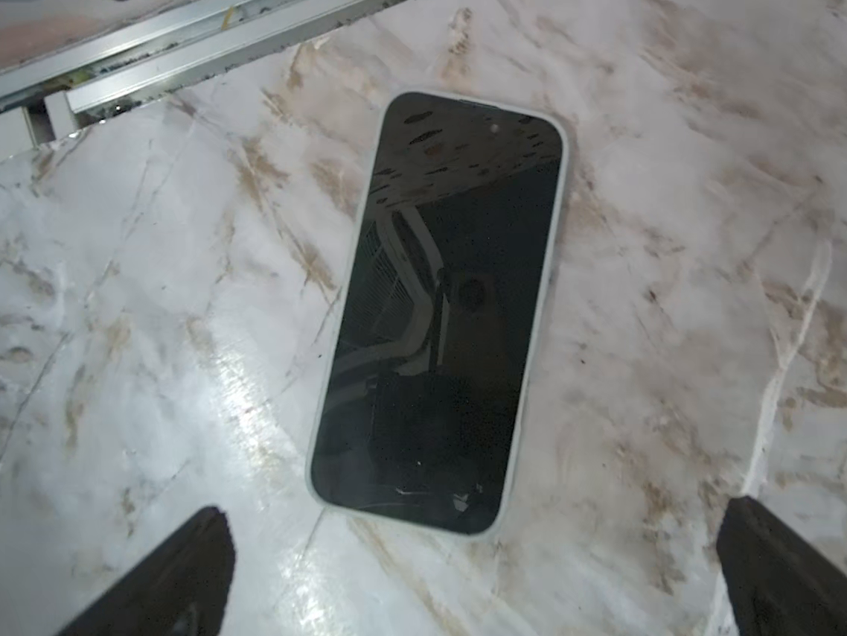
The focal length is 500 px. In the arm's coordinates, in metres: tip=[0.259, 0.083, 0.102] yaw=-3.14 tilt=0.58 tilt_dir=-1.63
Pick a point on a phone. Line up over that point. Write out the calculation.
Phone: at (420, 405)
Going straight down, the gripper lands at: (458, 432)
Offset right in the image: about -0.014 m
Offset up in the image: about 0.009 m
Image right, in the arm's axes = (cos(yaw), sin(yaw)) = (cos(-3.14), sin(-3.14)) = (-1.000, -0.002)
Image up, in the arm's axes = (-sin(yaw), cos(yaw)) = (0.002, -1.000)
Move = offset right * image right + offset up * image up = -0.014 * (-1.000, -0.002) + 0.009 * (0.002, -1.000) = (0.014, -0.009) m
Target = tip + move = (0.259, 0.083) + (0.014, -0.009) = (0.273, 0.074) m
Length of the move = sqrt(0.014^2 + (-0.009)^2) = 0.017 m
Lined up before moving (within 0.02 m)? 0.017 < 0.02, so yes
